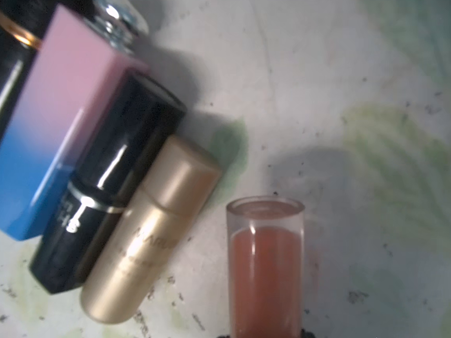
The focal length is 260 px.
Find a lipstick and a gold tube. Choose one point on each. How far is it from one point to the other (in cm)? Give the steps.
Lipstick: at (146, 114), depth ≈ 7.6 cm
Gold tube: at (177, 184), depth ≈ 7.9 cm
Offset across the image ≈ 2.0 cm
Depth offset = 7.9 - 7.6 = 0.3 cm
Distance = √(offset across the image² + depth offset²) = √(2.0² + 0.3²) = 2.0 cm
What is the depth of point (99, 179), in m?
0.080
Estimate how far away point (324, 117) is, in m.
0.086
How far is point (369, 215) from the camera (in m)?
0.091
